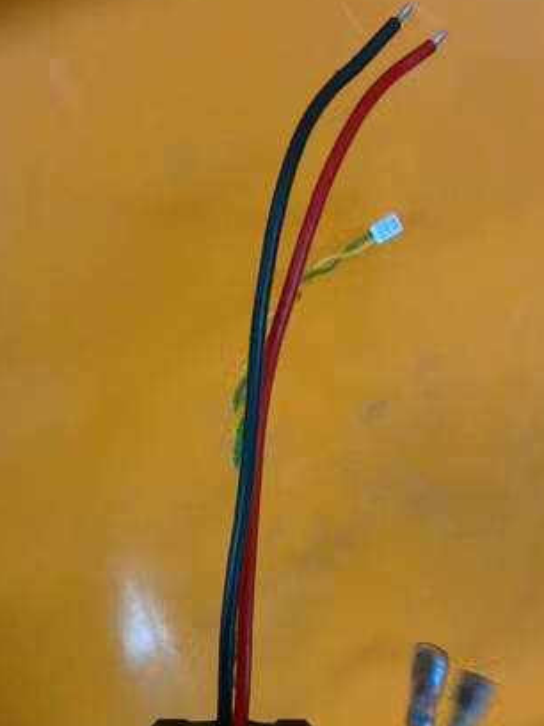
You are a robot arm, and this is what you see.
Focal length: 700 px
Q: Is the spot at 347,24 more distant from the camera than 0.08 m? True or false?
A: true
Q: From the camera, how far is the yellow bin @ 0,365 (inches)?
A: 6.3 in
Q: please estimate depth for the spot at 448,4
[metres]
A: 0.139 m
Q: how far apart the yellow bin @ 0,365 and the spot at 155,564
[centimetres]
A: 6.5 cm
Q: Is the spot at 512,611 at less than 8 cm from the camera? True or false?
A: false
